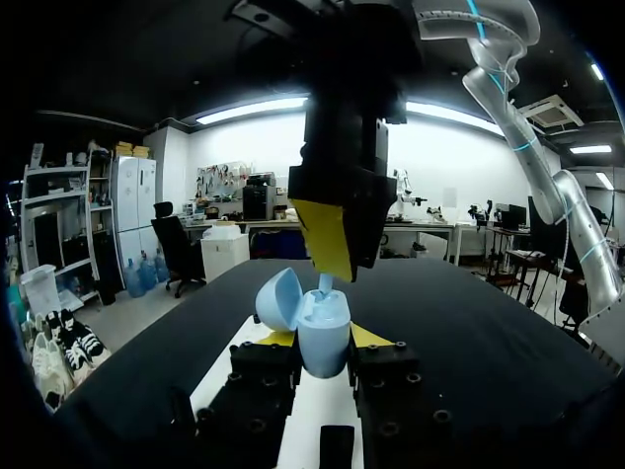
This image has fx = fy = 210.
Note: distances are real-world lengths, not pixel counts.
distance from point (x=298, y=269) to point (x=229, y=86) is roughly 11.0 ft
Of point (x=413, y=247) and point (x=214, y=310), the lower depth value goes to point (x=214, y=310).
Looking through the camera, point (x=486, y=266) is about 8.4 ft away.
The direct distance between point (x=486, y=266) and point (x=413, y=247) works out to 4.8 ft.
